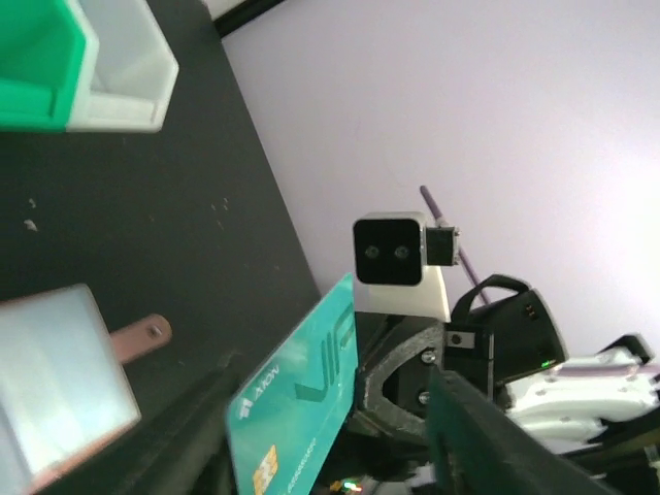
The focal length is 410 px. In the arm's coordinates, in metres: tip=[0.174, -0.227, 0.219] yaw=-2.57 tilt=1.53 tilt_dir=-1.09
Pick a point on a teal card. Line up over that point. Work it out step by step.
Teal card: at (287, 415)
Where the gripper would land: (275, 410)
Error right in the picture: about 0.008 m
Error up in the picture: about 0.005 m
Picture right, in the arm's axes = (cos(yaw), sin(yaw)) = (cos(-2.57), sin(-2.57)) = (-0.841, -0.541)
Picture up, in the arm's axes = (-sin(yaw), cos(yaw)) = (0.541, -0.841)
Move = error right * picture right + error up * picture up = 0.008 * (-0.841, -0.541) + 0.005 * (0.541, -0.841) = (-0.004, -0.009) m
Goal = tip + move = (0.174, -0.227) + (-0.004, -0.009) = (0.170, -0.236) m
Length of the move = sqrt((-0.004)^2 + (-0.009)^2) = 0.010 m
Already lined up (within 0.02 m)? 0.010 < 0.02, so yes
